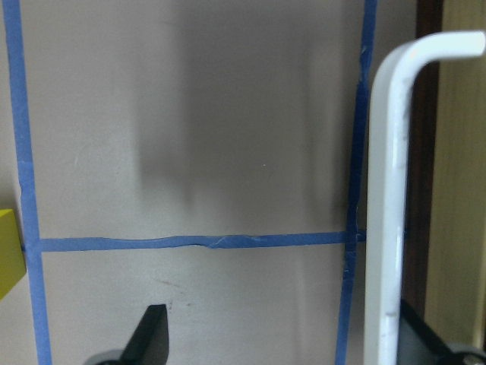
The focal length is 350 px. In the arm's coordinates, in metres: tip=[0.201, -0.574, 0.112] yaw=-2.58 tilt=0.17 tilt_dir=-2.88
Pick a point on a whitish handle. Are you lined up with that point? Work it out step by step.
Whitish handle: at (399, 70)
Spot straight below the gripper: (236, 232)
Offset right in the image ≈ 0.056 m
Offset up in the image ≈ 0.106 m
Image right, in the arm's axes = (cos(yaw), sin(yaw)) = (cos(-2.58), sin(-2.58)) = (-0.846, -0.533)
Image up, in the arm's axes = (-sin(yaw), cos(yaw)) = (0.533, -0.846)
Move = offset right · image right + offset up · image up = 0.056 · (-0.846, -0.533) + 0.106 · (0.533, -0.846) = (0.009, -0.120) m
Goal = tip + move = (0.201, -0.574) + (0.009, -0.120) = (0.210, -0.694) m
Length of the move = √(0.009² + (-0.120)²) = 0.120 m
Lined up (within 0.02 m)? 0.120 ≥ 0.02, so no
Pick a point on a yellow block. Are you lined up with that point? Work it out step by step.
Yellow block: at (12, 264)
Spot straight below the gripper: (236, 232)
Offset right in the image ≈ -0.155 m
Offset up in the image ≈ -0.005 m
Image right, in the arm's axes = (cos(yaw), sin(yaw)) = (cos(-2.58), sin(-2.58)) = (-0.846, -0.533)
Image up, in the arm's axes = (-sin(yaw), cos(yaw)) = (0.533, -0.846)
Move = offset right · image right + offset up · image up = -0.155 · (-0.846, -0.533) + (-0.005) · (0.533, -0.846) = (0.128, 0.087) m
Goal = tip + move = (0.201, -0.574) + (0.128, 0.087) = (0.329, -0.487) m
Length of the move = √(0.128² + 0.087²) = 0.155 m
Lined up (within 0.02 m)? 0.155 ≥ 0.02, so no
